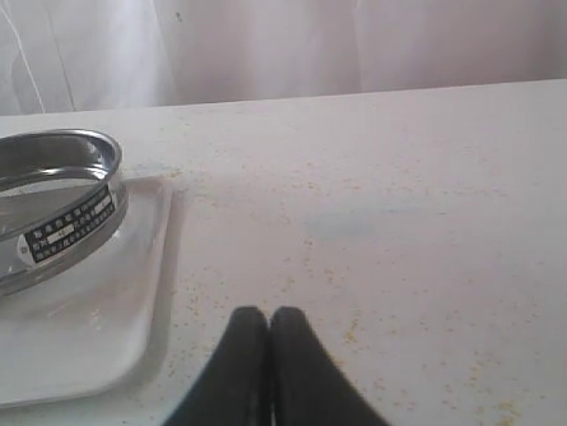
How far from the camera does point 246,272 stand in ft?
1.490

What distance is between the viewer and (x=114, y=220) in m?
0.474

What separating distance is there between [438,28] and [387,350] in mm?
477

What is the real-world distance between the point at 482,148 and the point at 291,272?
0.236 m

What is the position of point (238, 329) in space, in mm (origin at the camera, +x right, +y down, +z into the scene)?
(-8, 20, 108)

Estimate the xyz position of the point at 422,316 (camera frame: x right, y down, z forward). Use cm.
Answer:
(8.5, 6.4, 39.6)

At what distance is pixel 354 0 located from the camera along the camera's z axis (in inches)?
28.52

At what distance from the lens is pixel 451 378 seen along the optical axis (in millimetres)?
352

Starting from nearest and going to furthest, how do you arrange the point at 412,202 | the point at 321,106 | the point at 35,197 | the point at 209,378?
the point at 209,378 → the point at 412,202 → the point at 35,197 → the point at 321,106

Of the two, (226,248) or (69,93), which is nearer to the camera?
(226,248)

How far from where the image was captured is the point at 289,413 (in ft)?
0.271

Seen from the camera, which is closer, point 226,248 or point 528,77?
point 226,248

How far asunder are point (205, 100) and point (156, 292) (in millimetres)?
425

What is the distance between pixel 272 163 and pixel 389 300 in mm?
226

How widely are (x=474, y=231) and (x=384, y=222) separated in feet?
0.215

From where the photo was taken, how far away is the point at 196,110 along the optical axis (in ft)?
2.413

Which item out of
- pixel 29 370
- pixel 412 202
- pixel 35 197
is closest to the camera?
pixel 29 370

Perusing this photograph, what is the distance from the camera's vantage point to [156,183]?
1.916 feet

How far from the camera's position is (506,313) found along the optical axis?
392mm

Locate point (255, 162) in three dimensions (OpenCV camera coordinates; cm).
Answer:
(-2.7, -4.9, 60.2)

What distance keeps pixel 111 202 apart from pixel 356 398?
0.406 metres

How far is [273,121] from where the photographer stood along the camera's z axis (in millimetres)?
681

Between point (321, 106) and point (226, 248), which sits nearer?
point (226, 248)
